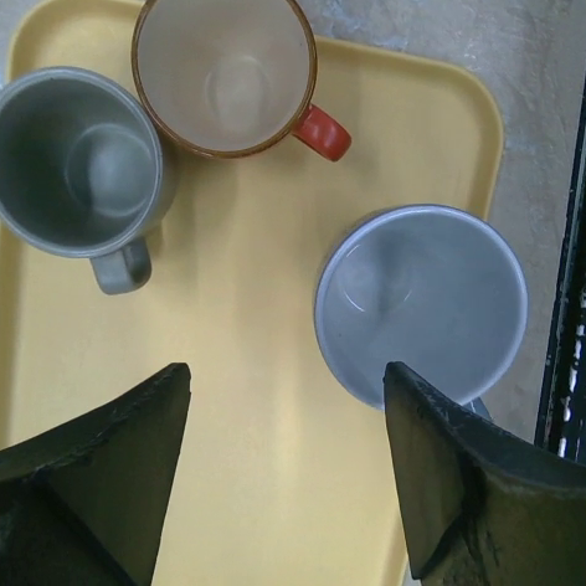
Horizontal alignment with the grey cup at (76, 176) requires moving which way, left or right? left
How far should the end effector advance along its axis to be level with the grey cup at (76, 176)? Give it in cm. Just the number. 10
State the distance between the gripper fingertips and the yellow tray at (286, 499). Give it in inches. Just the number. 6
